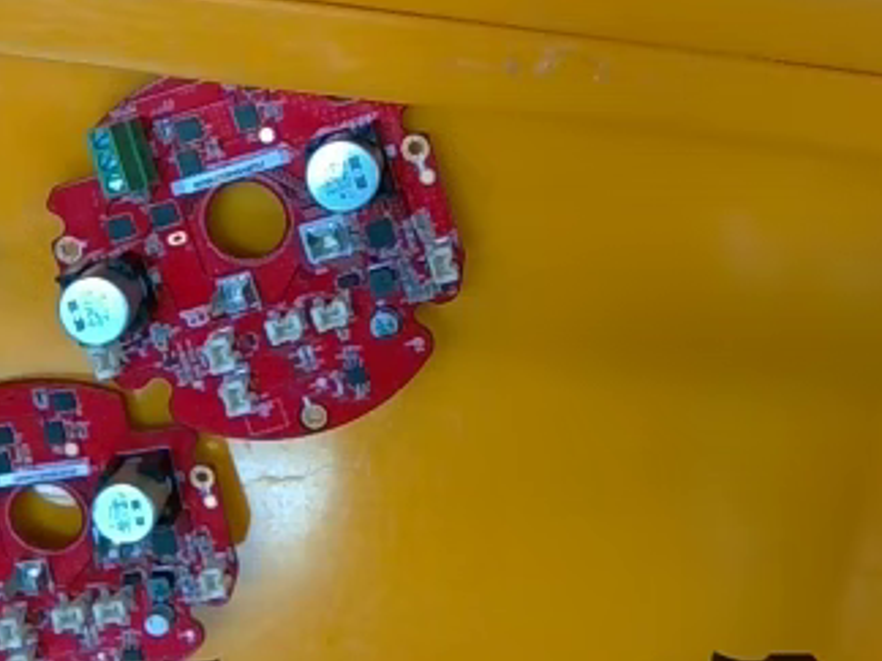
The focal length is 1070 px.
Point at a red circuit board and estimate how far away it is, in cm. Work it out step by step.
Position in the image: (227, 344)
Edges: (59, 241), (459, 285)
Size in pixels = √((459 − 59)² + (285 − 241)²) = 402 px
Physical size ≈ 9.5 cm
Depth = focal length × physical size / size in pixels = 1070 × 9.5 / 402 = 25.3 cm
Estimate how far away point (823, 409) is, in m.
0.278
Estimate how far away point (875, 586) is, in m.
0.301
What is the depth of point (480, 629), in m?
0.300
